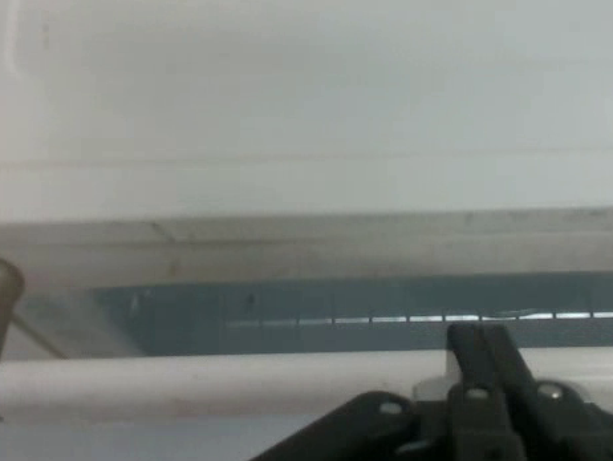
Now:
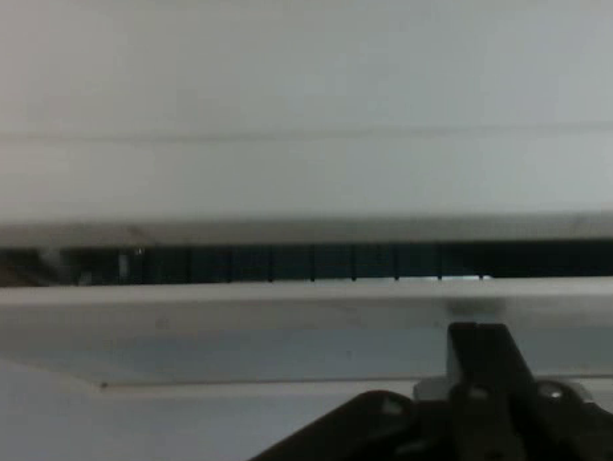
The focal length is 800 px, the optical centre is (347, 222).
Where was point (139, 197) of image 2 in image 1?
[159, 204]
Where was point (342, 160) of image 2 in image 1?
[301, 178]
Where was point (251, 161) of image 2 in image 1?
[237, 179]
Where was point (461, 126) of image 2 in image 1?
[384, 155]
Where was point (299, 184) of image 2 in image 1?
[270, 194]
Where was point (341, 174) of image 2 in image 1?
[300, 188]
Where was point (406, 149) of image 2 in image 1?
[346, 170]
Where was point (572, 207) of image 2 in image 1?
[460, 209]
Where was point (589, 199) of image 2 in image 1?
[472, 203]
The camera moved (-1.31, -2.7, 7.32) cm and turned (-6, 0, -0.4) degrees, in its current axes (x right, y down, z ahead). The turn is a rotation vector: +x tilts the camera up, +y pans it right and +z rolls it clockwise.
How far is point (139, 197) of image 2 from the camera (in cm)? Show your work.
Same point in image 1: (159, 204)
Lens distortion: small
With the camera's turn undone = (159, 204) rotated by (6, 0, 0.4) degrees = (158, 118)
Disparity in y = 118 − 197 = -79 px
Pixels from centre = 118 − 222 = -104 px
Depth = (focal length × move down − pixels from centre × move ahead) / disparity = (800 × (-2.7) − (-104) × 7.32) / (-79) = (-2160 − (-761.28)) / (-79) = -1398.72 / (-79) = 17.7 cm
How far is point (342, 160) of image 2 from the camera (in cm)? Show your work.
Same point in image 1: (301, 178)
Lens distortion: small
With the camera's turn undone = (301, 178) rotated by (6, 0, 0.4) degrees = (301, 93)
Disparity in y = 93 − 160 = -67 px
Pixels from centre = 93 − 222 = -129 px
Depth = (focal length × move down − pixels from centre × move ahead) / disparity = (800 × (-2.7) − (-129) × 7.32) / (-67) = (-2160 − (-944.28)) / (-67) = -1215.72 / (-67) = 18.1 cm
